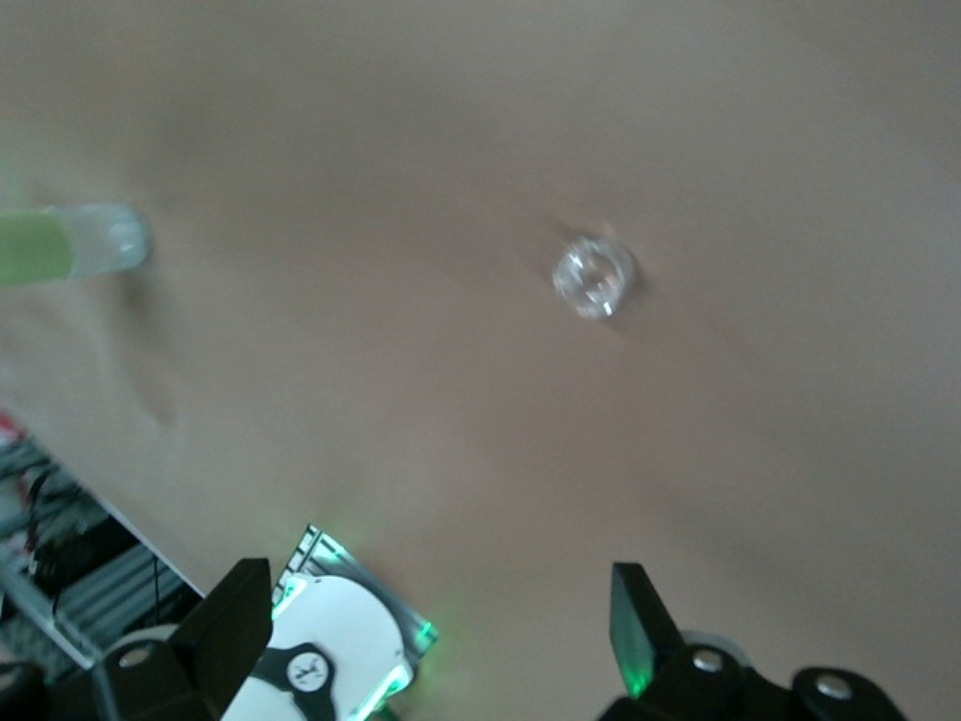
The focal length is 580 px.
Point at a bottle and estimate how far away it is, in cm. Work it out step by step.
Pixel: (68, 244)
Edges: (70, 207), (76, 276)
Apparent size = √((76 - 70)² + (276 - 207)²) = 69 px
Real size ≈ 7.1 cm
Distance = focal length × real size / apparent size = 580 × 7.1 / 69 = 59.7 cm
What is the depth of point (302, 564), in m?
0.710
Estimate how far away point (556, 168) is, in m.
0.444
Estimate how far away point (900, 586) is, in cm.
43.6
